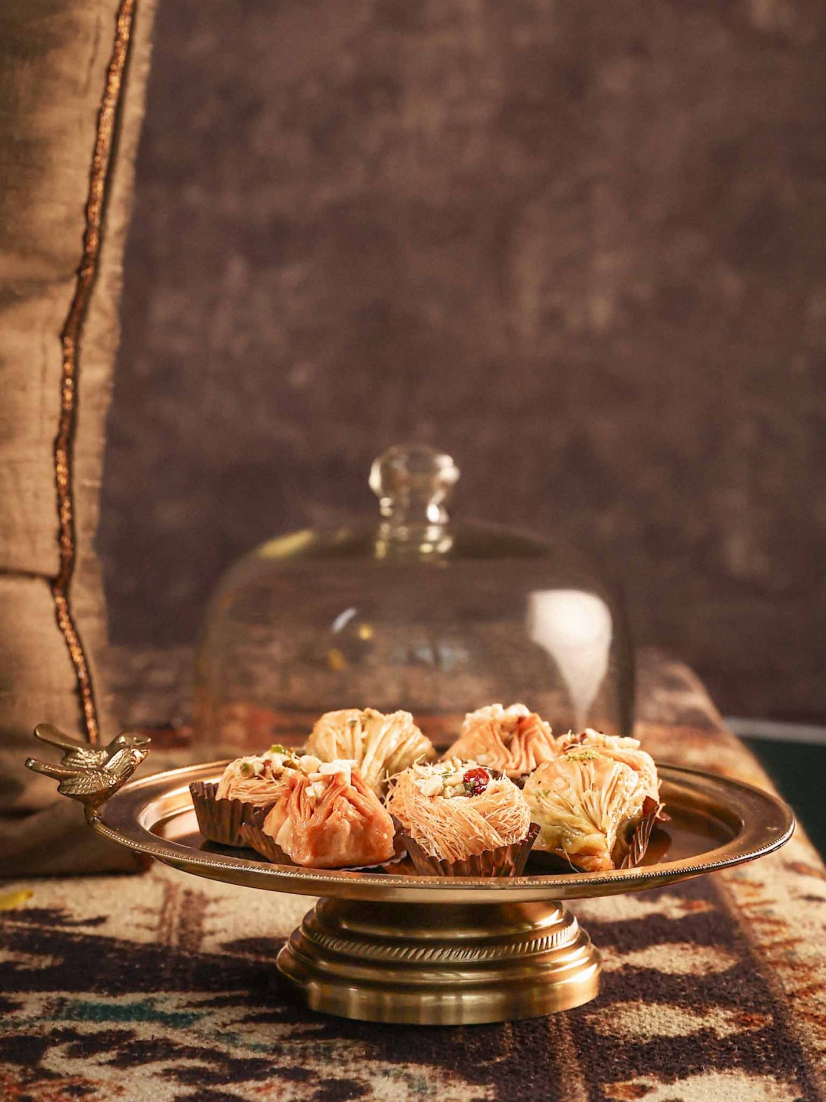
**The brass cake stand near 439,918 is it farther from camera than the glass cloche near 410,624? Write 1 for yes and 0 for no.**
0

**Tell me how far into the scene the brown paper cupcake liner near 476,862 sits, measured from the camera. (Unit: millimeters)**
724mm

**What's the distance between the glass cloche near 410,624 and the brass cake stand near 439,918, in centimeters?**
36.4cm

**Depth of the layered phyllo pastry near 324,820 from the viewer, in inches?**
29.0in

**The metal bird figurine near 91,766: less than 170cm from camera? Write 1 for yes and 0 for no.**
1

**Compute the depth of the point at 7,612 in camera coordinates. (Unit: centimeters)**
94.6cm

